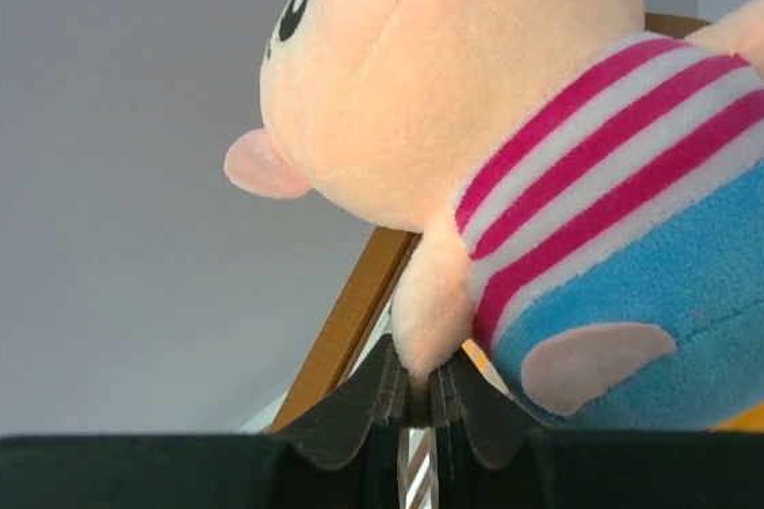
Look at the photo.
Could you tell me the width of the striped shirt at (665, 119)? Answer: 1.2 in
